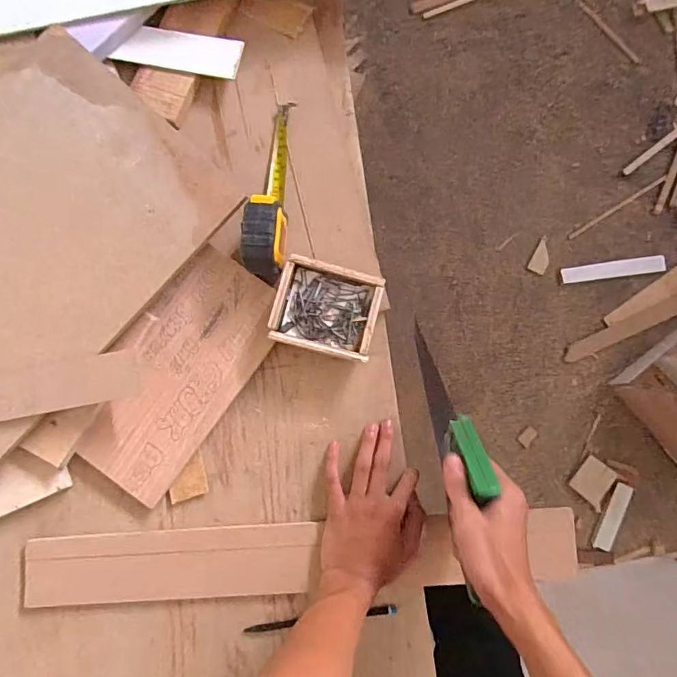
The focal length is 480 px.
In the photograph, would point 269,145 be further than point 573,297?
No

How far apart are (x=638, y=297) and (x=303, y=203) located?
1.086m

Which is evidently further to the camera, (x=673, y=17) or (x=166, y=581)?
(x=673, y=17)

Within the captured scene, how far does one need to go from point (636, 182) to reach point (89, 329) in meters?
1.395

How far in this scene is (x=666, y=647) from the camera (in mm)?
1176

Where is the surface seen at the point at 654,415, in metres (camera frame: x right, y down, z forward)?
(0.769, 0.188, 1.164)

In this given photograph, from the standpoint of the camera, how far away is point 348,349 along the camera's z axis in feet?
1.728

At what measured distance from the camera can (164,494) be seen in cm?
53.6

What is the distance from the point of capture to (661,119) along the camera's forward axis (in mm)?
1287

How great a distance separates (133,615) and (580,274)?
1230 mm

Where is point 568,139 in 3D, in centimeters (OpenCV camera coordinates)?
(63.5, -55.0, 132.4)

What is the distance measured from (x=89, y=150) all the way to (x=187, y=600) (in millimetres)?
512

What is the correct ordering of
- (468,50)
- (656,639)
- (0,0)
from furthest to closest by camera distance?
1. (468,50)
2. (656,639)
3. (0,0)

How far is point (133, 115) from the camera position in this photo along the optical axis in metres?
0.525

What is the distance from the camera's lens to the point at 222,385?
0.539m

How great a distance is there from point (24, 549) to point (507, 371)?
3.646 ft

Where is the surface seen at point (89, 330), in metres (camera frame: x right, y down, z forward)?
(-0.270, -0.009, 0.519)

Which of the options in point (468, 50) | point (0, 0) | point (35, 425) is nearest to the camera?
point (35, 425)

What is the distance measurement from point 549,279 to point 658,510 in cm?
64.7

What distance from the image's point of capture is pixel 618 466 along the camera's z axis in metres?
1.241

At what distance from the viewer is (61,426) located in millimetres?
522

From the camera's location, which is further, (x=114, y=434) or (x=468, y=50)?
(x=468, y=50)

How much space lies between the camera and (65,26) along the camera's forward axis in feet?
1.802
